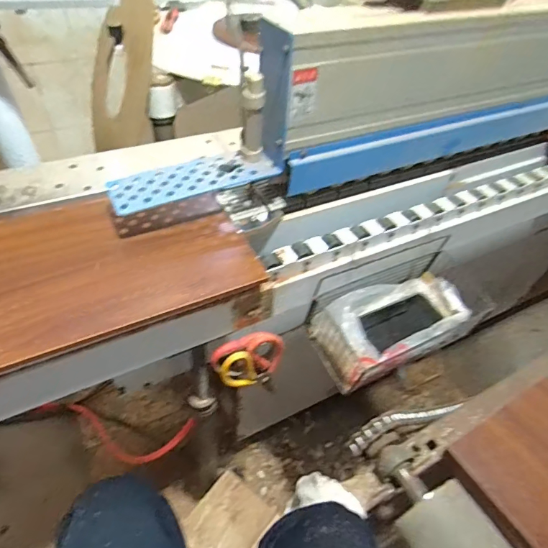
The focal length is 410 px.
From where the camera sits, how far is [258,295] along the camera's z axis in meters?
0.55

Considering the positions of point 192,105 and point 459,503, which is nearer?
point 459,503

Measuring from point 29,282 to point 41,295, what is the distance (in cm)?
2.9

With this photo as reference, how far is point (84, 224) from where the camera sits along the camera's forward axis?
21.81 inches

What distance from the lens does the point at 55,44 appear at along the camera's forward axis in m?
1.80

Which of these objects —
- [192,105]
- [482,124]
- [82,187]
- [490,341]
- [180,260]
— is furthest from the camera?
[490,341]

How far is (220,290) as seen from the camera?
19.49 inches

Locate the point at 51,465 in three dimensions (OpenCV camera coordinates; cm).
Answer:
(-66.9, 57.6, 122.4)

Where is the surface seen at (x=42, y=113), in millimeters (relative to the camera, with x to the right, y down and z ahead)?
(-1093, -758, 1919)

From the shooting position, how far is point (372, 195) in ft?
2.39

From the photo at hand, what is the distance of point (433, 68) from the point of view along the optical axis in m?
0.61

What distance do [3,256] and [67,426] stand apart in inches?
39.11

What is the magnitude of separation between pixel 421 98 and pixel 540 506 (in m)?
0.59

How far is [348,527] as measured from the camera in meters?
0.53

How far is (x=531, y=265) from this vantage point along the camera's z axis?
1.42 m

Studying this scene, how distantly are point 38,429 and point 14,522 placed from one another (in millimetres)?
256

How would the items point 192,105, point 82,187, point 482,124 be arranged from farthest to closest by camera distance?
point 192,105
point 482,124
point 82,187

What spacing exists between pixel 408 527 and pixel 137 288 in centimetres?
50.0

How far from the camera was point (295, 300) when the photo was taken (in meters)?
0.60

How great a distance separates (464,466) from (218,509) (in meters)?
0.59

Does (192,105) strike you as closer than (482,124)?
No

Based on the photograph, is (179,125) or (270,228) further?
(179,125)

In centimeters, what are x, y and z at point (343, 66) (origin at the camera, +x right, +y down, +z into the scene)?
(9.2, -27.5, 54.1)
